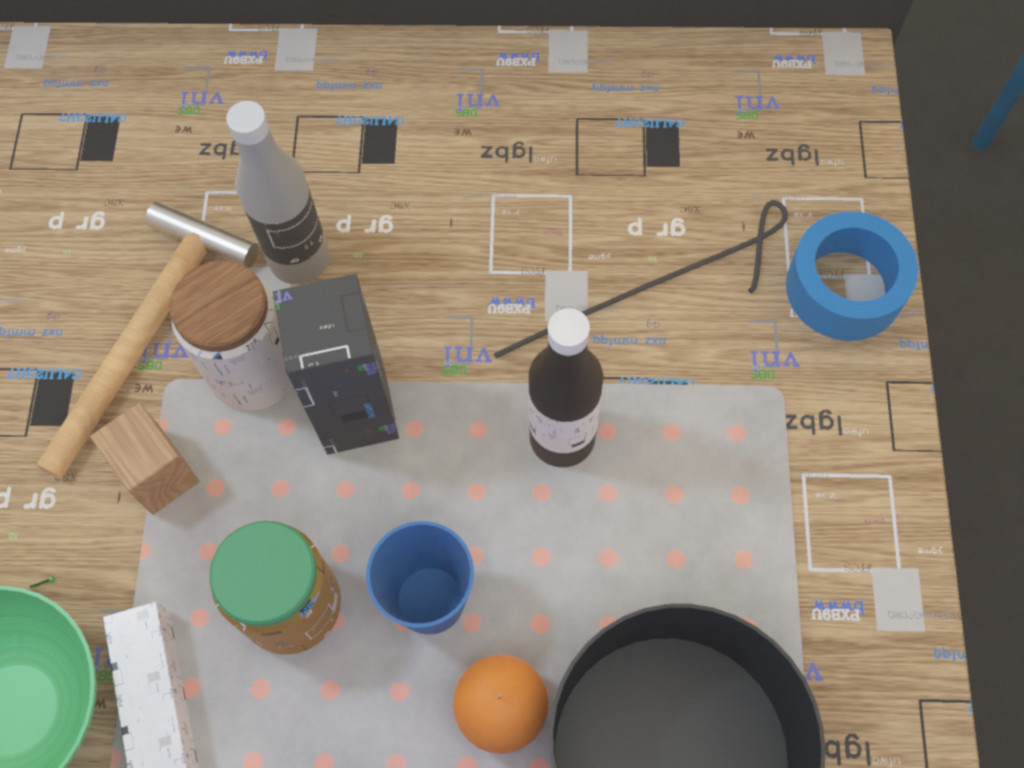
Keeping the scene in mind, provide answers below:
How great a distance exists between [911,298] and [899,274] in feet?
0.177

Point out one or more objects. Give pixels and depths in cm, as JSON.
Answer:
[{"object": "hammer", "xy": [143, 324], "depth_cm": 110.7}]

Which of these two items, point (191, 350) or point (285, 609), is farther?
point (191, 350)

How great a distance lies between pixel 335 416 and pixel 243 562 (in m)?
0.149

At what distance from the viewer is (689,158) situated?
119.3 centimetres

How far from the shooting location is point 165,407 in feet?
3.602

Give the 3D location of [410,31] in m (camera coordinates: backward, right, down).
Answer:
(-1.260, -0.107, -0.371)

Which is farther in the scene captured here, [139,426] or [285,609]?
[139,426]

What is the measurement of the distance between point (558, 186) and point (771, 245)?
0.708ft

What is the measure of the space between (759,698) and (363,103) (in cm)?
69.6

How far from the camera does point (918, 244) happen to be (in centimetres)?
187.1

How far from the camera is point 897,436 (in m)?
1.077

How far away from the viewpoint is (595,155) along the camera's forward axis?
119.7 cm

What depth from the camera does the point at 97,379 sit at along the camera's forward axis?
1085 millimetres

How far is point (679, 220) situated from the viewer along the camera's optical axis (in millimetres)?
1166

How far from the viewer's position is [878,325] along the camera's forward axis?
1.091 meters

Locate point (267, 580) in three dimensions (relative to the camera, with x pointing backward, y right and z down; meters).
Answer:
(-0.913, -0.187, 0.150)

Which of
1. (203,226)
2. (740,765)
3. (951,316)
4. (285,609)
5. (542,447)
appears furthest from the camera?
(951,316)
